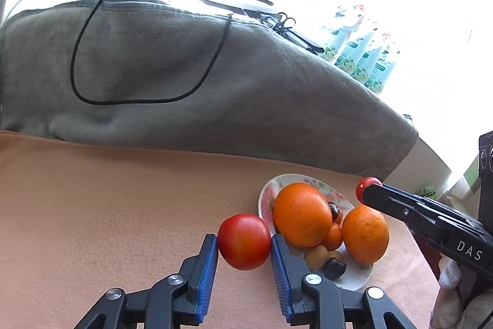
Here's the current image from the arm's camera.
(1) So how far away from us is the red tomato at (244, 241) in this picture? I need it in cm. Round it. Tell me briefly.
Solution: The red tomato at (244, 241) is at a depth of 11 cm.
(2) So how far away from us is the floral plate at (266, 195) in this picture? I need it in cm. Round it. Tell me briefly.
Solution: The floral plate at (266, 195) is at a depth of 24 cm.
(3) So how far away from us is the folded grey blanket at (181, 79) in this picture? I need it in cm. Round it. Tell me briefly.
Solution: The folded grey blanket at (181, 79) is at a depth of 20 cm.
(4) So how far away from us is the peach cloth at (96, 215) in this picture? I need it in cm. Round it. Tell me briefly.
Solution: The peach cloth at (96, 215) is at a depth of 17 cm.
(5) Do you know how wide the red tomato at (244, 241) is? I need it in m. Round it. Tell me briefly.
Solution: The estimated width of the red tomato at (244, 241) is 0.03 m.
